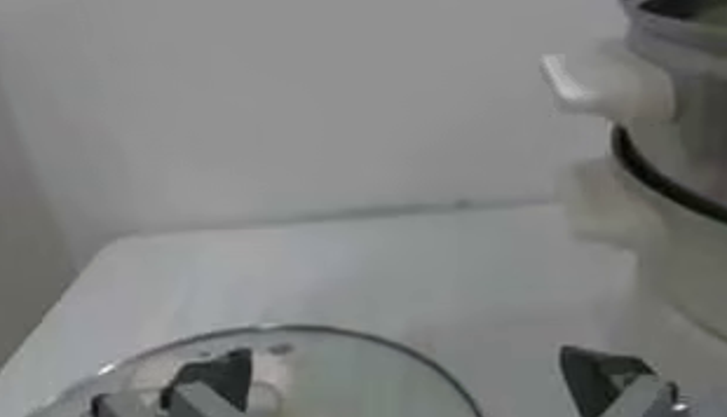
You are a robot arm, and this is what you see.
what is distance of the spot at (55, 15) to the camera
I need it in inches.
25.3
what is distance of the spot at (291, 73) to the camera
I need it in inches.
25.6
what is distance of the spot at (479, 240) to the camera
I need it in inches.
24.8
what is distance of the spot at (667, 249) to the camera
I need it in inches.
13.0
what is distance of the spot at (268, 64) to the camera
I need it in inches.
25.5
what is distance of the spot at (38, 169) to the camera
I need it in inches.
27.4
